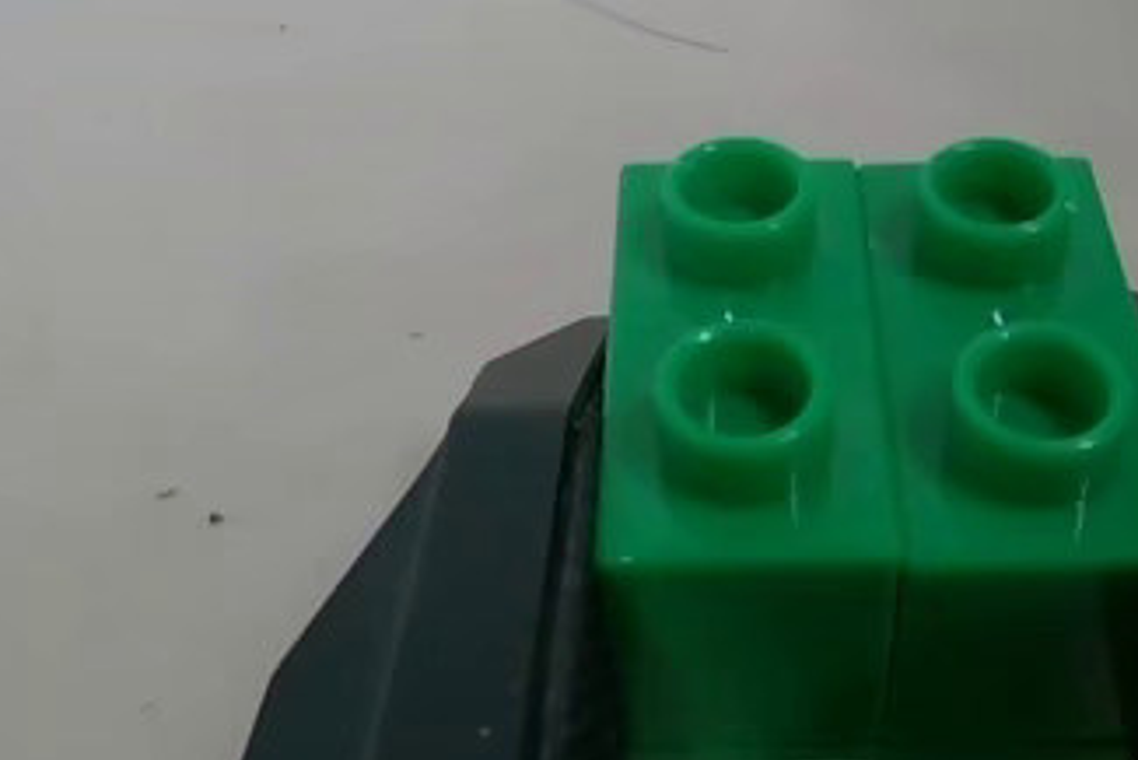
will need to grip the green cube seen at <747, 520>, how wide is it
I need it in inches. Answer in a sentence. The estimated width of the green cube seen at <747, 520> is 0.6 in.
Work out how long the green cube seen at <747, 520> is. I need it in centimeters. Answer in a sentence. The real-world length of the green cube seen at <747, 520> comes to approximately 3.6 cm.
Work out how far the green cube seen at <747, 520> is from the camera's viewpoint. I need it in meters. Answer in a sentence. The green cube seen at <747, 520> has a depth from the camera of 0.070 m.
